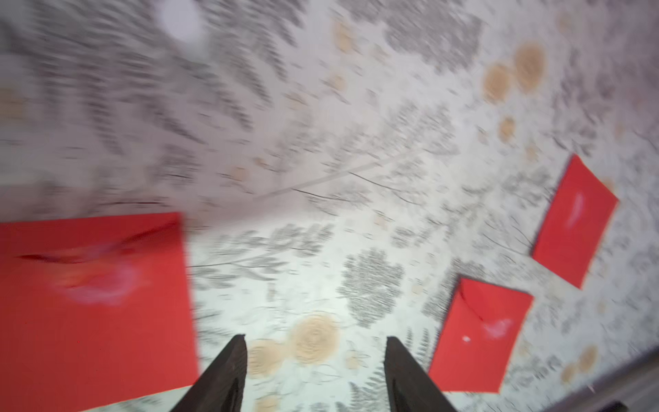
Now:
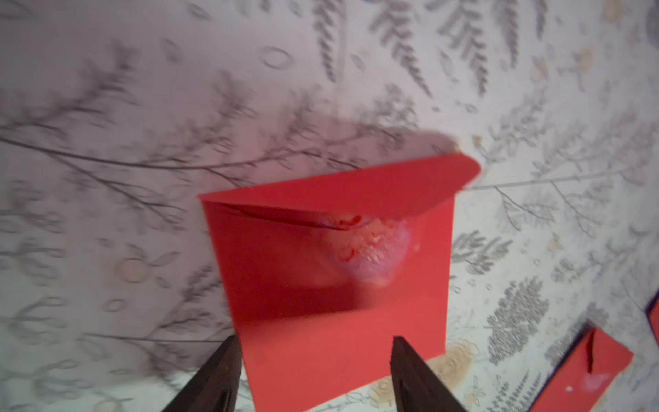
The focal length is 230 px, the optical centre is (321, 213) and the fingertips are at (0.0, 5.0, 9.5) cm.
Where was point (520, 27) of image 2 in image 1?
[262, 80]
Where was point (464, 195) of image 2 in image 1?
[266, 200]
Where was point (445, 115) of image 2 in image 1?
[222, 151]
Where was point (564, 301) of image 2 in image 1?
[420, 262]
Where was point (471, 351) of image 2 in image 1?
[333, 319]
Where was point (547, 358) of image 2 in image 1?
[428, 314]
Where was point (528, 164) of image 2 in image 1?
[318, 165]
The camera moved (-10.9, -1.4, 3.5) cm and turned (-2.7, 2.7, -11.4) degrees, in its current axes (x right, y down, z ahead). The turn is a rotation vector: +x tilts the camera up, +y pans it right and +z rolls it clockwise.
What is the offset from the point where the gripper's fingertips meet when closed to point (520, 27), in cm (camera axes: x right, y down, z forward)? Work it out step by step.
Match in image 1: (262, 80)
Lens distortion: small
Without the rotation = (262, 80) rotated by (2.7, -2.7, 11.4) degrees = (278, 53)
Parallax in x = 278 - 520 = -242 px
Pixels from centre = 278 - 321 = -43 px
Depth = (focal length * move right - pixels from centre * move ahead) / parallax = (230 * (-10.9) - (-43) * 3.5) / (-242) = (-2507 - (-150.5)) / (-242) = -2356.5 / (-242) = 9.7 cm
Right of the camera ≈ 8.4 cm
Down from the camera ≈ -7.4 cm
Offset = (right, down, depth) - fingertips = (8.4, -7.4, 9.7) - (0.0, 5.0, 9.5) = (8.4, -12.4, 0.2) cm
Would the fingertips close on that exact spot? no
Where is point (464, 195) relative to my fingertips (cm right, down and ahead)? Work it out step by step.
Match in image 1: (266, 200)
Lens distortion: small
Without the rotation = (266, 200) rotated by (2.7, -2.7, 11.4) degrees = (259, 177)
Parallax in x = 259 - 464 = -205 px
Pixels from centre = 259 - 321 = -62 px
Depth = (focal length * move right - pixels from centre * move ahead) / parallax = (230 * (-10.9) - (-62) * 3.5) / (-205) = (-2507 - (-217)) / (-205) = -2290 / (-205) = 11.2 cm
Right of the camera = (x - centre x) * depth / focal length = (464 - 321) * 11.2 / 230 = 7.0 cm
Down from the camera = (y - centre y) * depth / focal length = (195 - 213) * 11.2 / 230 = -0.9 cm
Offset = (right, down, depth) - fingertips = (7.0, -0.9, 11.2) - (0.0, 5.0, 9.5) = (7.0, -5.9, 1.7) cm
Would the fingertips close on that exact spot? no
